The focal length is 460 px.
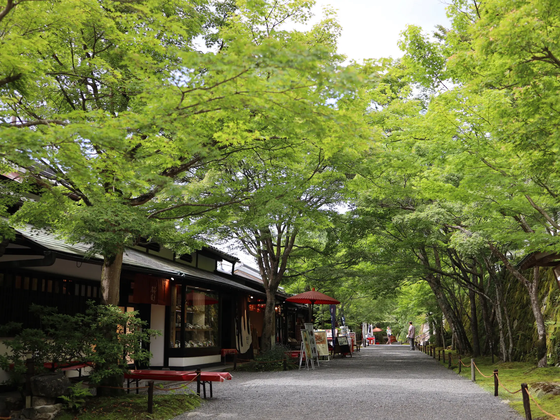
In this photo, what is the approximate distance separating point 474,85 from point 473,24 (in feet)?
2.98

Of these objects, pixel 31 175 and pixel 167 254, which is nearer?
pixel 31 175

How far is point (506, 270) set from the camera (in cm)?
2067

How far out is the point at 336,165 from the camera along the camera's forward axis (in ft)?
36.8

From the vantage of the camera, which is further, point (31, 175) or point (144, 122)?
point (31, 175)

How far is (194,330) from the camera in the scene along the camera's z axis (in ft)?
54.4

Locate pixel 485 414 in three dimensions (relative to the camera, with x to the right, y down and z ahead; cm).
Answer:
(359, 357, 802)

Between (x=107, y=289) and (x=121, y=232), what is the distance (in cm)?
152

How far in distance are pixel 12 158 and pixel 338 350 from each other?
22358 mm

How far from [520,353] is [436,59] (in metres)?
12.0

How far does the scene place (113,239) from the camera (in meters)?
7.80

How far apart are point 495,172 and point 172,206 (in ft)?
22.7

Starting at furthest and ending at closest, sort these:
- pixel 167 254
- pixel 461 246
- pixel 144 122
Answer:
pixel 167 254 > pixel 461 246 > pixel 144 122

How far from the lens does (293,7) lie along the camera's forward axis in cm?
1092

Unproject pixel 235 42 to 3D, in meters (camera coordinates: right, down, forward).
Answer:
(-0.48, -1.80, 4.94)

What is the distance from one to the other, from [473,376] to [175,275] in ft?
29.6

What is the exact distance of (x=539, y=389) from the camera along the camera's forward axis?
9180 millimetres

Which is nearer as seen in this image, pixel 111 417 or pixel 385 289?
pixel 111 417

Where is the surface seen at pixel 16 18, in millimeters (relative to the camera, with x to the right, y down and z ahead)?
(-3611, -2630, 6289)

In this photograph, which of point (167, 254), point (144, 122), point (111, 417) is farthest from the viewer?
point (167, 254)

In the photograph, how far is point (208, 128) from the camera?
6.99 m

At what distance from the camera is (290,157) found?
9156mm

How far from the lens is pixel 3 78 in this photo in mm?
6008
